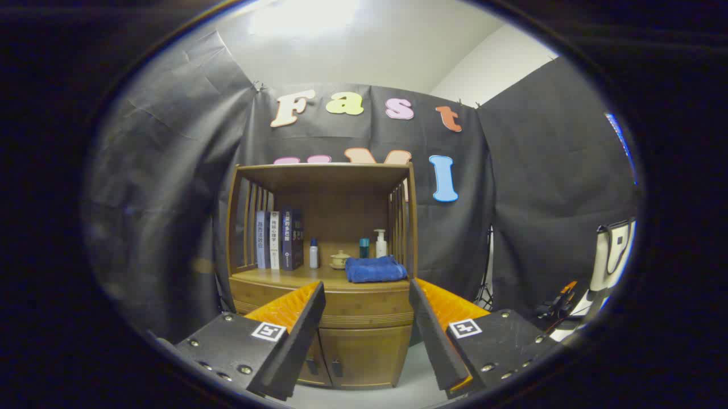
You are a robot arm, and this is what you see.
I want to know how far the closed drawer at (364, 309) is from the camera. [centimetres]
41.4
What's the distance between the closed drawer at (364, 309) and the spot at (277, 286)? [centimetres]
23.7
What's the range from the camera to the spot at (209, 222)? [centimetres]
68.4
Kindly provide the distance between the spot at (342, 322) and the spot at (318, 192). [centimetres]
62.7
depth of the spot at (517, 240)
[centimetres]
82.1
Which lies at a shorter distance from the camera: the spot at (496, 216) or the spot at (277, 286)?
spot at (277, 286)
Figure out whether the spot at (318, 192) or the spot at (342, 322) is nearer the camera.
spot at (342, 322)
